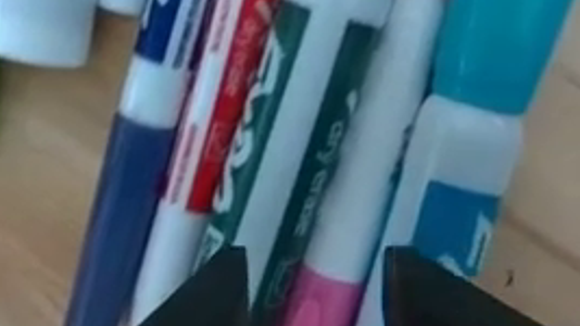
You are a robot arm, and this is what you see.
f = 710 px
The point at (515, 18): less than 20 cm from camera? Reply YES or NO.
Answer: YES
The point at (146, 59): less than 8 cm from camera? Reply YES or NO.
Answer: NO
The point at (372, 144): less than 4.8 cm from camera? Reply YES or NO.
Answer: NO
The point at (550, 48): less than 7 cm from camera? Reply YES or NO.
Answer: NO
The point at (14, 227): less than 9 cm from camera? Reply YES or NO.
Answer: NO
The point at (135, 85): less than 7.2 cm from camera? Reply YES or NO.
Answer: NO
